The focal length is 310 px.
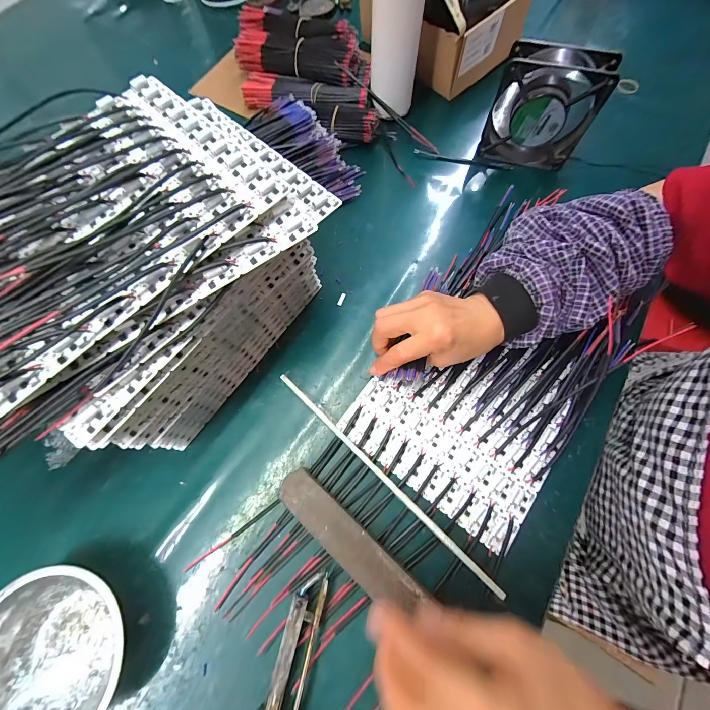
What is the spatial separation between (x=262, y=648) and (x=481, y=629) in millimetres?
185

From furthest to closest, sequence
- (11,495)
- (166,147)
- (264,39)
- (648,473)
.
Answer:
(264,39) > (11,495) > (166,147) > (648,473)

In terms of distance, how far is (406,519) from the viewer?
0.978 feet

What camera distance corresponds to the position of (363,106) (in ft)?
1.490

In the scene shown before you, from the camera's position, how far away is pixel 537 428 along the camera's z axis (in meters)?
0.318

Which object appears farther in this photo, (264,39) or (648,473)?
(264,39)

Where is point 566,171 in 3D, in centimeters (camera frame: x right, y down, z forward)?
(29.9, -26.0, 43.7)

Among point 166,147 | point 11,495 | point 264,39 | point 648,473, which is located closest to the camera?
point 648,473

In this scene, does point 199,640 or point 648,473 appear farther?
point 199,640

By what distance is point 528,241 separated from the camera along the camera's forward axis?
1.011 ft

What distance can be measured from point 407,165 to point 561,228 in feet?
0.818

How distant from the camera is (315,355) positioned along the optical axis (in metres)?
0.366

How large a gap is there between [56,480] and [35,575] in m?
0.086

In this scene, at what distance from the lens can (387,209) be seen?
432 mm

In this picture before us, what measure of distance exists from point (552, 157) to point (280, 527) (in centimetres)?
57.7

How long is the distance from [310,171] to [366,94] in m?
0.153

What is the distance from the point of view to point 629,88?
0.477m

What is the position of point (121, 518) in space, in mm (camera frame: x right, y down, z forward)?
(-232, 163, 308)

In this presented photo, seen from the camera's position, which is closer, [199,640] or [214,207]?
[214,207]

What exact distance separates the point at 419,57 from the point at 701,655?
684 millimetres

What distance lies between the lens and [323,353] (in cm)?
36.7

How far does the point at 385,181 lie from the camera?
1.465 ft

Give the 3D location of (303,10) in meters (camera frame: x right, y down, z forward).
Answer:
(-0.092, -0.618, 0.554)
